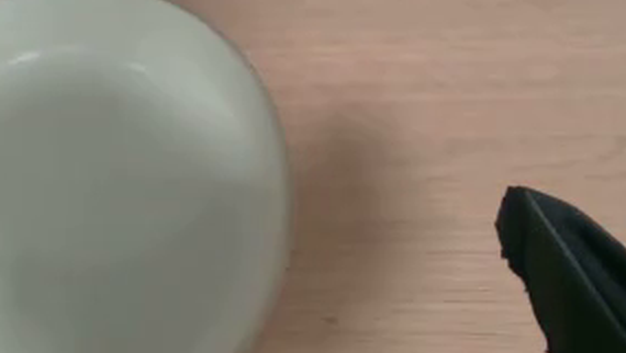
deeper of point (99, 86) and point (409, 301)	point (99, 86)
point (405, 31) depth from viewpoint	23.6 centimetres
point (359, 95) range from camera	22.7 centimetres
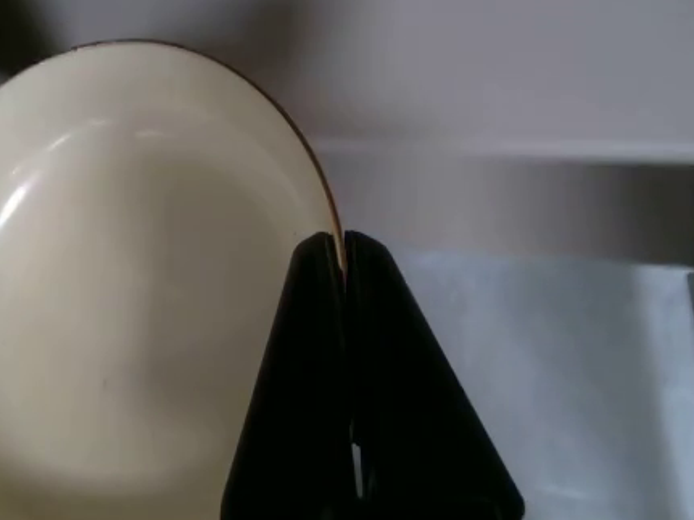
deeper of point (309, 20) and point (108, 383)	point (309, 20)
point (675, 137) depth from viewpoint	21.9 centimetres
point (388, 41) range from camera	24.5 centimetres
